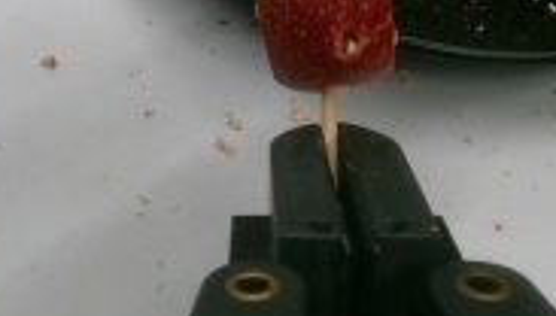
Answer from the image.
Prompt: Tell me the distance from the viewpoint to the spot at (95, 141). Report lengths in mm. Digits only.
Response: 163

Prompt: Find the depth of the spot at (19, 244). Report lengths in mm. Digits only.
Response: 145

Prompt: Find the distance between the spot at (211, 129) and the camera. Report lengths in mm. Digits only.
Response: 169

Prompt: What depth would a depth sensor at the camera report for the spot at (53, 180) (mm)? Digits only.
Response: 155

Prompt: Roughly how far is the spot at (211, 129) from the spot at (284, 314) in the actual scene (mm)? Digits only.
Response: 106

Prompt: is the spot at (284, 314) behind the spot at (147, 7) depth-wise
Response: No.

Prompt: Along the viewing direction, how far away is the spot at (414, 229) (mm)? Digits only.
Response: 78

Prompt: How far apart, point to point, are the spot at (147, 7) and the spot at (53, 180) (mm)? Digits only.
Response: 64

